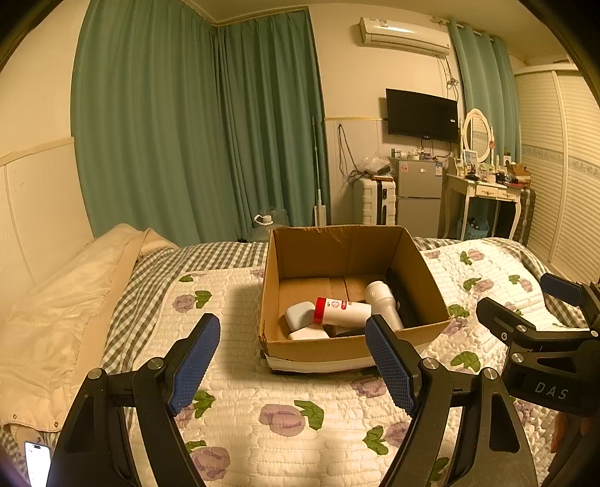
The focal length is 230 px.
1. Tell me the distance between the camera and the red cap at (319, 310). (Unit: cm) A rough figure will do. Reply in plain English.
The image puts the red cap at (319, 310) at a depth of 29 cm.
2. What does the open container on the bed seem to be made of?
It seems to be made of brown cardboard.
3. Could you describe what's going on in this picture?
An open box holding a few mostly white items sits on a bed with a quilted floral cover, with black gripper arms in the foreground. Behind it is a bedroom with long curtains, a wall-mounted TV, an air conditioner, a small fridge and a dressing table with an oval mirror.
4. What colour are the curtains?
Teal green
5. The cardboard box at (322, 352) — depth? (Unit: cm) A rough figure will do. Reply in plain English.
The estimated depth of the cardboard box at (322, 352) from the camera is 22 cm.
